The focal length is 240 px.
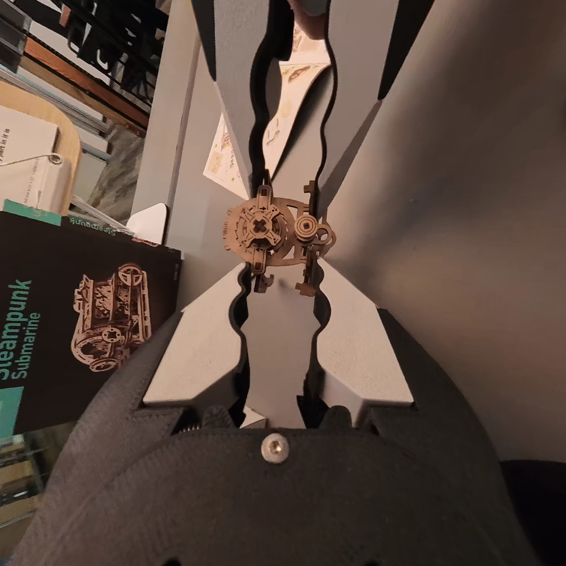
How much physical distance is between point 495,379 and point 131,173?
3.466 meters

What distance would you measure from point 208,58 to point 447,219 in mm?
158

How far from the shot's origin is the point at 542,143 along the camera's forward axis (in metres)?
0.129

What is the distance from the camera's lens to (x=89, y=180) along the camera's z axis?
3.488 m

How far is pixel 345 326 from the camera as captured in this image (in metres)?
0.086

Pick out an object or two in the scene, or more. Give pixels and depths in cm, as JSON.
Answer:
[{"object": "printed instruction sheet", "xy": [223, 153], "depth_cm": 31.2}, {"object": "small wooden gear assembly", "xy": [269, 235], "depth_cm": 13.3}, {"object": "black kit box", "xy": [76, 306], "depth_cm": 23.9}]

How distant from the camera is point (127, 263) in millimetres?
278

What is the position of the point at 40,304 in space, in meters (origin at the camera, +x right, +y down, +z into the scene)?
(-0.223, 0.020, 0.218)

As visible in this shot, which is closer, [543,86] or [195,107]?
[543,86]

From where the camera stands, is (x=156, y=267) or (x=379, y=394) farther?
(x=156, y=267)

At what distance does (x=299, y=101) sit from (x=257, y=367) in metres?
0.258

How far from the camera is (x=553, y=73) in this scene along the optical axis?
131mm

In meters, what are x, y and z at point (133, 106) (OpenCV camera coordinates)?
(-1.182, -1.396, 1.876)

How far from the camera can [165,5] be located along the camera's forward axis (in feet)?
9.544

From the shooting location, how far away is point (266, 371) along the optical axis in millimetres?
216

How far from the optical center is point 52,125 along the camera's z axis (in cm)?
28.0

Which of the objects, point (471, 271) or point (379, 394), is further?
point (471, 271)

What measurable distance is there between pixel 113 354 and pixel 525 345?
0.346 m
